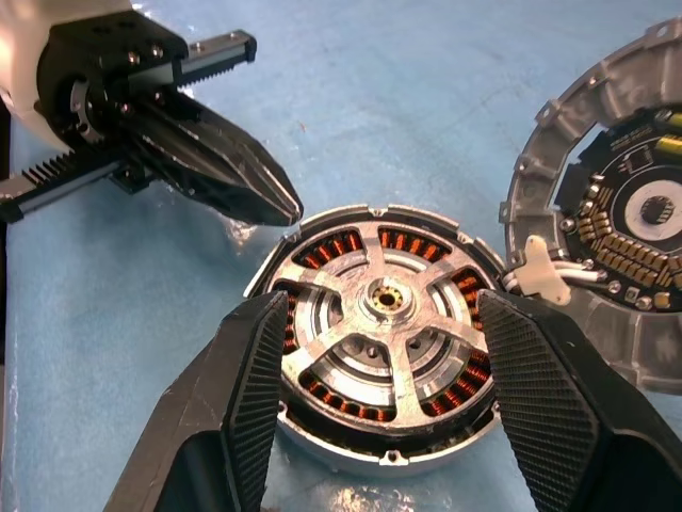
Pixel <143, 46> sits 14.2 centimetres from the camera.
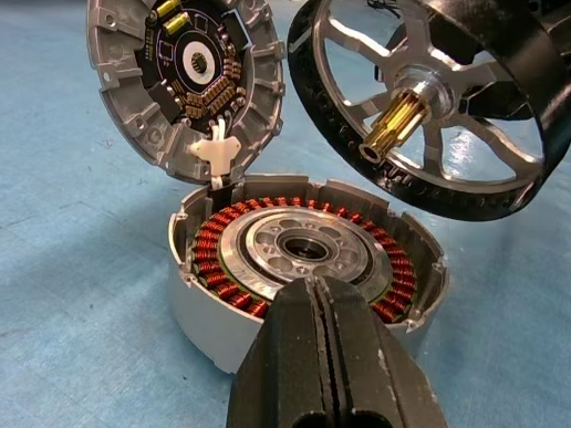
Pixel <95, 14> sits 13.2 centimetres from the camera.
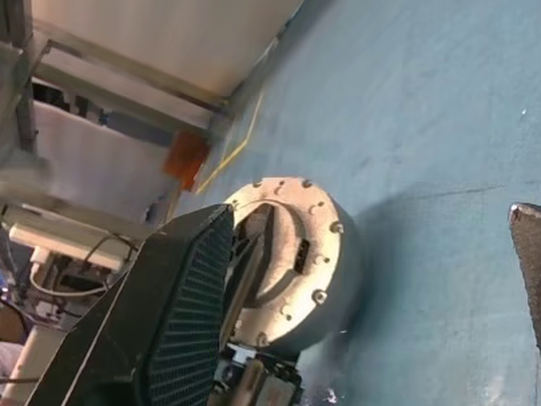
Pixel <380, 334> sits 29.7 centimetres from the camera.
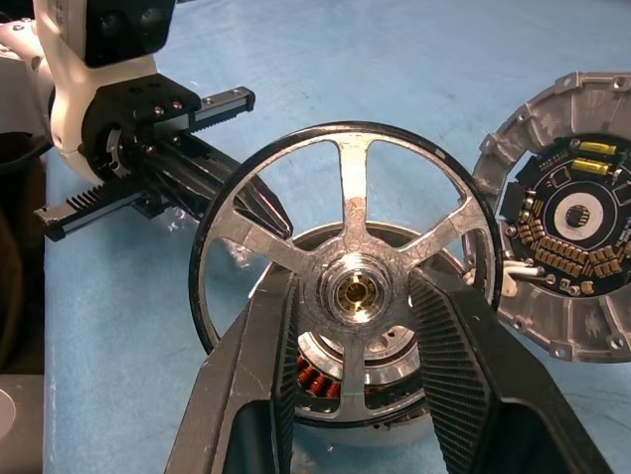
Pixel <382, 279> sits 9.8 centimetres from the camera.
